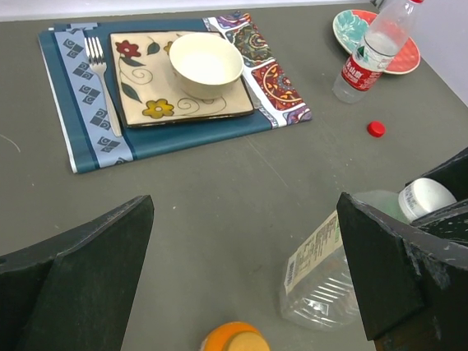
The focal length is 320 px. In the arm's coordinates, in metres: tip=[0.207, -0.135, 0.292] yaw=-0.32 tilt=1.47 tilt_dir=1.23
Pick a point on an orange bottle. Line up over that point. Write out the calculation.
Orange bottle: pixel (234, 340)
Going straight down, the gripper lands at: (190, 308)
Error right in the picture ≈ 0.031 m
Error up in the picture ≈ -0.042 m
Picture right, in the arm's axes = (cos(yaw), sin(yaw)) = (cos(-0.32), sin(-0.32)) = (0.949, -0.315)
Picture up, in the arm's axes = (-sin(yaw), cos(yaw)) = (0.315, 0.949)
Move = error right × picture right + error up × picture up = 0.031 × (0.949, -0.315) + (-0.042) × (0.315, 0.949) = (0.016, -0.050) m
Goal = tip + move = (0.207, -0.135) + (0.016, -0.050) = (0.223, -0.185) m
Distance to move = √(0.016² + (-0.050)²) = 0.052 m
Lined up before moving (within 0.02 m)? 0.052 ≥ 0.02, so no
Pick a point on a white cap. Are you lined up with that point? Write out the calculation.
White cap: pixel (424, 195)
Going straight down, the gripper lands at: (190, 308)
Error right in the picture ≈ 0.151 m
Error up in the picture ≈ 0.047 m
Picture right, in the arm's axes = (cos(yaw), sin(yaw)) = (cos(-0.32), sin(-0.32)) = (0.949, -0.315)
Picture up, in the arm's axes = (-sin(yaw), cos(yaw)) = (0.315, 0.949)
Move = error right × picture right + error up × picture up = 0.151 × (0.949, -0.315) + 0.047 × (0.315, 0.949) = (0.158, -0.003) m
Goal = tip + move = (0.207, -0.135) + (0.158, -0.003) = (0.365, -0.138) m
Distance to move = √(0.158² + (-0.003)²) = 0.158 m
Lined up (within 0.02 m)? 0.158 ≥ 0.02, so no
